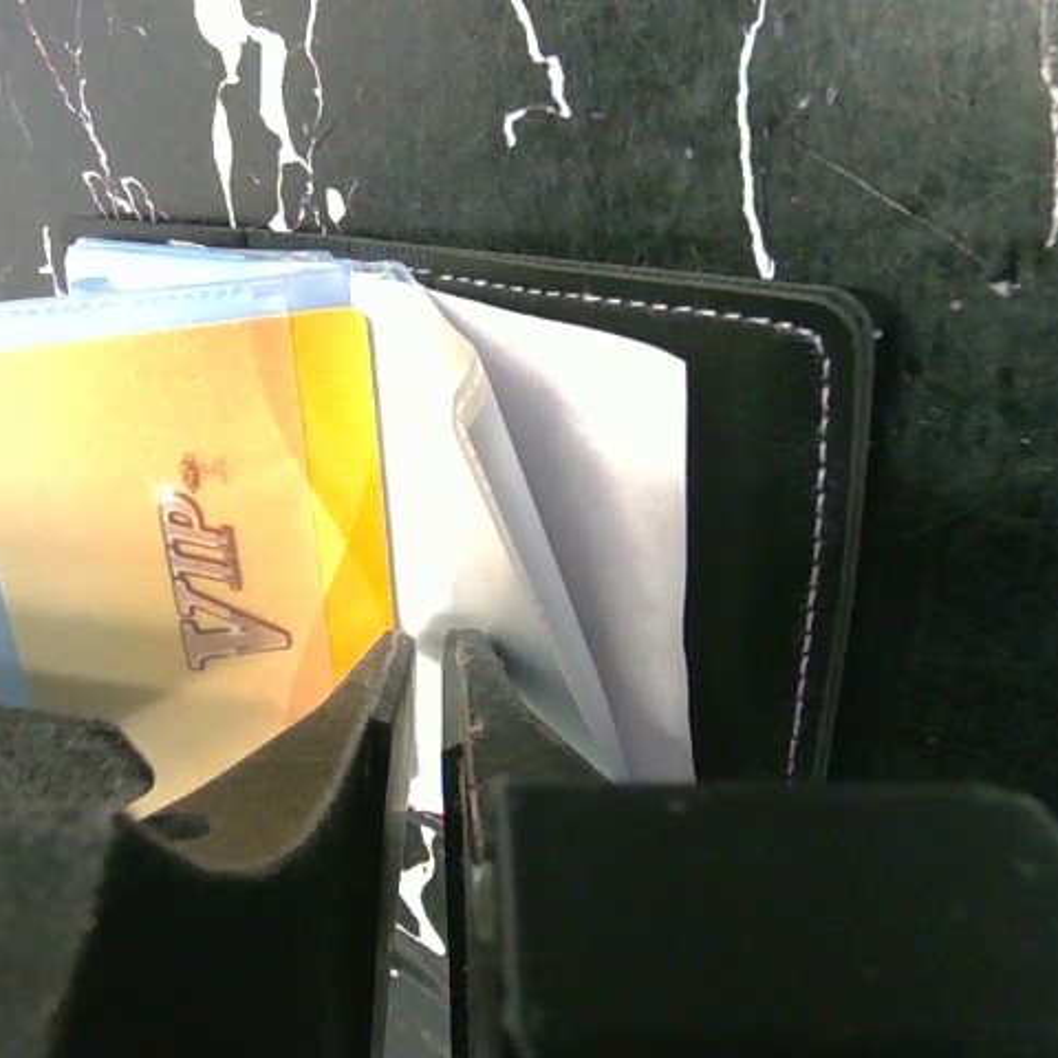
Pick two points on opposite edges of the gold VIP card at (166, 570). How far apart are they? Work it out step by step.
Actual size ≈ 5.5 cm
Edge pixels: (3, 592), (386, 541)
Apparent size = √((386 − 3)² + (592 − 541)²) = 386 px
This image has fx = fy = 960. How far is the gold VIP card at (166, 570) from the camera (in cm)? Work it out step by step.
Distance = focal length × actual size / apparent size = 960 × 5.5 / 386 = 13.7 cm
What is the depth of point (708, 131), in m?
0.10
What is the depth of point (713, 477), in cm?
11.7
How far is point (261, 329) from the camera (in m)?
0.14
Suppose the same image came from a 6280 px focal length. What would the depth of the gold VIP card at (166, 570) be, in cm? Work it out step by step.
Distance = focal length × actual size / apparent size = 6280 × 5.5 / 386 = 89.5 cm
